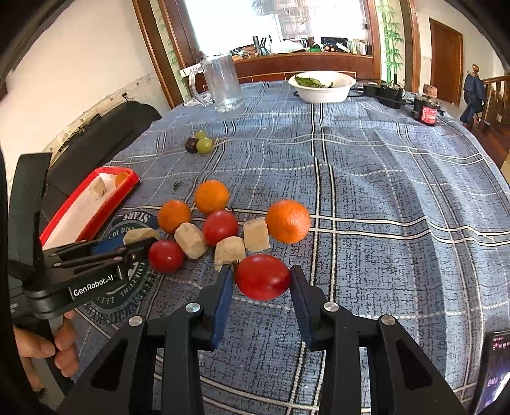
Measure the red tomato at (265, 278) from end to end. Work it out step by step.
True size ≈ 3.2 cm
Edges: (237, 269), (288, 286)
Size in pixels = √((288 − 237)² + (286 − 269)²) = 54 px
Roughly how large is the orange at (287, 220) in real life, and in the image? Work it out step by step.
True size ≈ 3.5 cm
Edges: (266, 214), (309, 228)
Size in pixels = √((309 − 266)² + (228 − 214)²) = 45 px
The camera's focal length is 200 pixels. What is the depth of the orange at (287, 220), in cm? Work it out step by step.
Depth = focal length × true size / size in pixels = 200 × 3.5 / 45 = 15.6 cm
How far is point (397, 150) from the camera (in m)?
0.22
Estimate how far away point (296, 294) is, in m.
0.10
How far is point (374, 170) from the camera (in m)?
0.19
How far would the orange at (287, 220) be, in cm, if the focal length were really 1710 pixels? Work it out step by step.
Depth = focal length × true size / size in pixels = 1710 × 3.5 / 45 = 133.0 cm
